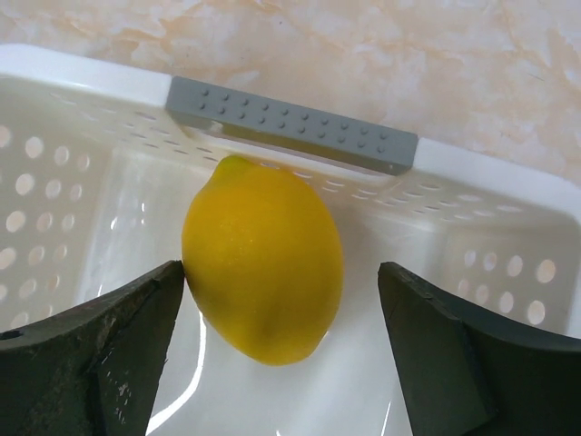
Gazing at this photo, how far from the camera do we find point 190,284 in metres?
0.14

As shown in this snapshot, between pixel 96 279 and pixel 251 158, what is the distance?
11.3 centimetres

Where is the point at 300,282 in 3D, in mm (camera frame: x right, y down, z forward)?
(3, 21, 125)

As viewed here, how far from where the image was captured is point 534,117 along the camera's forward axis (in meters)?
0.20

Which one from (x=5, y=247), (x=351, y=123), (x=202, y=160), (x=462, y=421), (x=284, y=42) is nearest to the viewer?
(x=462, y=421)

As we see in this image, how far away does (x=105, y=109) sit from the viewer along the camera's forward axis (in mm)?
125

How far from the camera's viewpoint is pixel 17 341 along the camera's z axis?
70 mm

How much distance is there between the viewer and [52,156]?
5.78 inches

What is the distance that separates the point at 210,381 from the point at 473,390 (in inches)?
5.84

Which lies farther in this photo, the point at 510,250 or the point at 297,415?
the point at 297,415

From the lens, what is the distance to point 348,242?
0.630 ft

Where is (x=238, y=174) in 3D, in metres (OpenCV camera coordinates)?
(-0.020, -0.018, 0.138)

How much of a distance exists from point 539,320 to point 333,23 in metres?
0.17

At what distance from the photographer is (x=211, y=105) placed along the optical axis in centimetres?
10.9

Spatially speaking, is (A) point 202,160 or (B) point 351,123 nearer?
(B) point 351,123

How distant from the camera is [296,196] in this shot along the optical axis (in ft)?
0.44

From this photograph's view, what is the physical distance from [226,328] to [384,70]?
15.8cm

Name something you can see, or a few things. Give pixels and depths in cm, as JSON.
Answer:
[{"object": "yellow lemon", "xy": [264, 258], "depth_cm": 12.2}, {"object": "white basket", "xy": [54, 173], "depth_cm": 15.1}]
